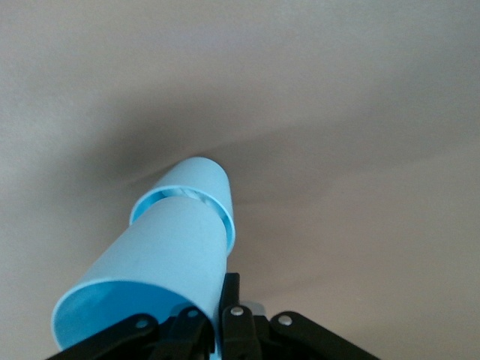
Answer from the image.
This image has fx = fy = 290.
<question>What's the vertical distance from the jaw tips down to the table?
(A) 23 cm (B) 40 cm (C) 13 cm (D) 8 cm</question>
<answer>(C)</answer>
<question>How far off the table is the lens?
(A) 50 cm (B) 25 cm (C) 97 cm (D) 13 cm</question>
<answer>(B)</answer>
